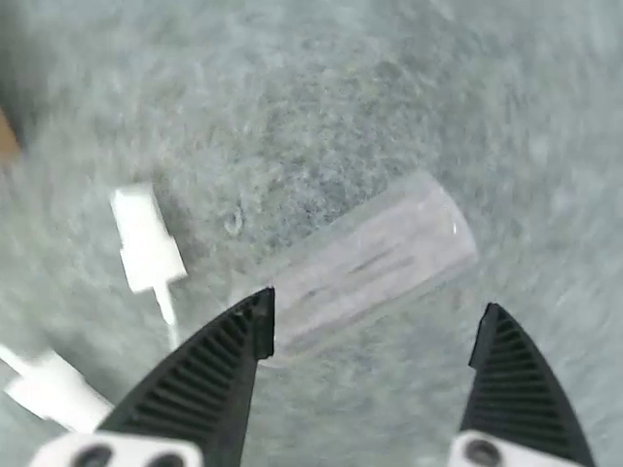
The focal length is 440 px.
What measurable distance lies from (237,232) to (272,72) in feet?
0.232

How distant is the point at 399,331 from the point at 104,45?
180 mm

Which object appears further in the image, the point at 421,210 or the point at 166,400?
the point at 421,210

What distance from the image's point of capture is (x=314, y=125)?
0.627ft

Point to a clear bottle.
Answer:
(370,264)

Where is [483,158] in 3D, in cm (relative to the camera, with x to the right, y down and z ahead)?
(7.1, -3.4, 19.3)

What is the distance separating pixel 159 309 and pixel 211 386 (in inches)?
4.40

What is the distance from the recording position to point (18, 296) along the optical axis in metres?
0.193

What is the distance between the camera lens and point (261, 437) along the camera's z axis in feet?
0.655

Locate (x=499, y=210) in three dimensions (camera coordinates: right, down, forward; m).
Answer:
(0.079, -0.011, 0.195)

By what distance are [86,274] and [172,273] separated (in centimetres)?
4.2

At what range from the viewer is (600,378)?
0.202 m

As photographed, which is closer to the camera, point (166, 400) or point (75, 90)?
point (166, 400)

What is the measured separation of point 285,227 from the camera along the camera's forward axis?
0.635 feet

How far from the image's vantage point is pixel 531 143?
19.3 cm

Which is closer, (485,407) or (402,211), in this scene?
(485,407)

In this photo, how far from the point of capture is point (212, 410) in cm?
8.8

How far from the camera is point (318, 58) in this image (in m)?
0.190
